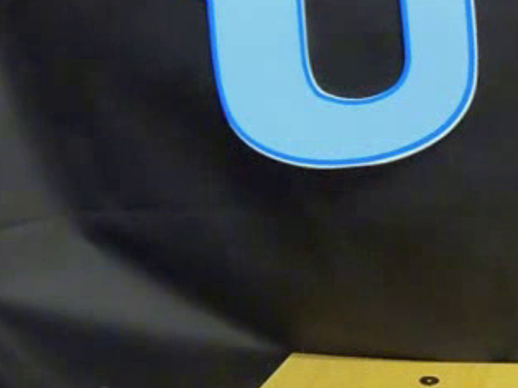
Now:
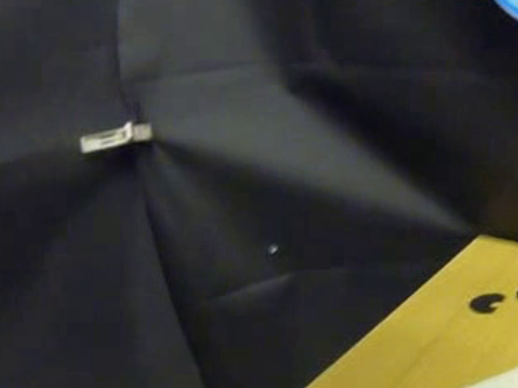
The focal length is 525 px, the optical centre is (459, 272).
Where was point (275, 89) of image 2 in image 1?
[74, 237]
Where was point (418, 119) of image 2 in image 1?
[199, 253]
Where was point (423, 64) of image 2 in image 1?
[192, 202]
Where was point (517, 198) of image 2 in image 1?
[313, 316]
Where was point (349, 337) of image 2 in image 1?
out of view
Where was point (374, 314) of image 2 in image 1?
out of view
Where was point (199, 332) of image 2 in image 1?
out of view
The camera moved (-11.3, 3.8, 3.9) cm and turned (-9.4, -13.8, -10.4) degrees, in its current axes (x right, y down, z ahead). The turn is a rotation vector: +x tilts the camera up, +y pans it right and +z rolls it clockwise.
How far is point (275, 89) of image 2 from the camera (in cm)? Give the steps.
In image 1: (74, 237)
Lens distortion: too large to triangulate
Depth by eye ≈ 65.6 cm
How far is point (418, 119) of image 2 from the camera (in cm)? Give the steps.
In image 1: (199, 253)
Lens distortion: too large to triangulate
Depth by eye ≈ 64.9 cm
